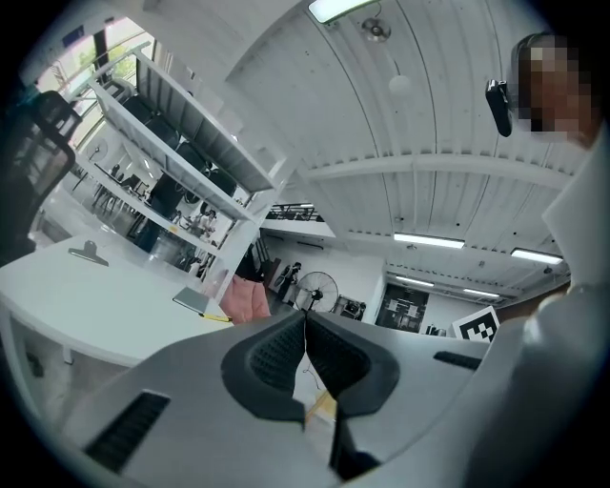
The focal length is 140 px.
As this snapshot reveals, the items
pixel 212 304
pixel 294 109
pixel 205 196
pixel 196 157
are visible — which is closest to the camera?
pixel 212 304

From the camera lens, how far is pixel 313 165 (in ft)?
8.180

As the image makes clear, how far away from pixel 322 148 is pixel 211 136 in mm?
1620

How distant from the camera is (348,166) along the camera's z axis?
2063 millimetres

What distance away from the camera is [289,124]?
1.851 metres

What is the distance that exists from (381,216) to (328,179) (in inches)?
56.38

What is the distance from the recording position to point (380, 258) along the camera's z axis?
15.267 ft

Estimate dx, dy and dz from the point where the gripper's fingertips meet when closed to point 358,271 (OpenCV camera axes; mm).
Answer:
(1740, 974, 4699)

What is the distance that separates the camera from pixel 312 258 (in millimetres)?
5878

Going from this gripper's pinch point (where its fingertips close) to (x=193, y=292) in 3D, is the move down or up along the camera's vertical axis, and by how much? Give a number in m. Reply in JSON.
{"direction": "down", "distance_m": 0.238}

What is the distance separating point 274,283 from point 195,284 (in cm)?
460.1

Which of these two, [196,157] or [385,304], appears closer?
[196,157]

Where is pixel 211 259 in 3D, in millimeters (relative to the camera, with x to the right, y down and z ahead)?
(-1230, 229, 1616)

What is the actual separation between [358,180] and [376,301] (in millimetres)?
4650

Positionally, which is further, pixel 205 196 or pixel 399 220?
pixel 399 220

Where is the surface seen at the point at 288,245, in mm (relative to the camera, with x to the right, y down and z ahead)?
(-958, 179, 6792)

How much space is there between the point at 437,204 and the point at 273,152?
115.13 inches

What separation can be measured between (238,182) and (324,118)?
1.457 meters

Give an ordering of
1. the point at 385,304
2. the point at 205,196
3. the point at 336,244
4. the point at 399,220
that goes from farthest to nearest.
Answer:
the point at 385,304
the point at 336,244
the point at 399,220
the point at 205,196

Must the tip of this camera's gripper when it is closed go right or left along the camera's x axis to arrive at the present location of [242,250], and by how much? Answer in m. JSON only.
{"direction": "left", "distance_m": 0.659}

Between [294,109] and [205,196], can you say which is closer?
[205,196]

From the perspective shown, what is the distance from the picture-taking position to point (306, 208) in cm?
618.3

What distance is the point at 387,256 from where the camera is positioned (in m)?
4.707

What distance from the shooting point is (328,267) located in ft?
17.692

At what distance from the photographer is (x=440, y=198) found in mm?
1830

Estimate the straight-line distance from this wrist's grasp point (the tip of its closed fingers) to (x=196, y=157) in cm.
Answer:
149.7

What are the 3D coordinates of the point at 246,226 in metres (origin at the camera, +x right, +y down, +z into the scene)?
(-0.694, -0.171, 1.534)
